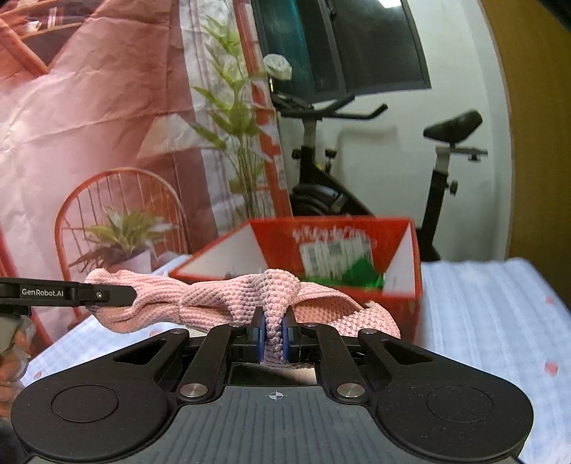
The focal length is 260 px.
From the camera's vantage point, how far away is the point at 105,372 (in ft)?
0.18

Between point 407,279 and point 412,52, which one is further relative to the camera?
point 412,52

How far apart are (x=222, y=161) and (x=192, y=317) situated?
805mm

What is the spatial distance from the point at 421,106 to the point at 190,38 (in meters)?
1.01

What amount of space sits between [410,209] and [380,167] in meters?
0.25

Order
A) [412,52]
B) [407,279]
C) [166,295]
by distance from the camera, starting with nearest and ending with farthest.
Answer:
[166,295] → [407,279] → [412,52]

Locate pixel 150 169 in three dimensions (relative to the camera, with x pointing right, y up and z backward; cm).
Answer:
(-35.2, 23.3, -68.8)

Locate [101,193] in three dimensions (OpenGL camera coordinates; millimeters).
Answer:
(-454, 149, -589)

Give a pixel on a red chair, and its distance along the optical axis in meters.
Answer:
[61,217], 0.513 meters

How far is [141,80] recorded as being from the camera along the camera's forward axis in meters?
0.60

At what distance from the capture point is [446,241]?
1.09 meters

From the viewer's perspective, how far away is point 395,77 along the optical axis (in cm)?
105.8

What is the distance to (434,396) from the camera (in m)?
0.05

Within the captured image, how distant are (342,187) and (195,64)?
0.77m

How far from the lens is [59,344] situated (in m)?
0.40

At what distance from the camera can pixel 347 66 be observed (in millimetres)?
1189

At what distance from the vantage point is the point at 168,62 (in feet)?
2.12
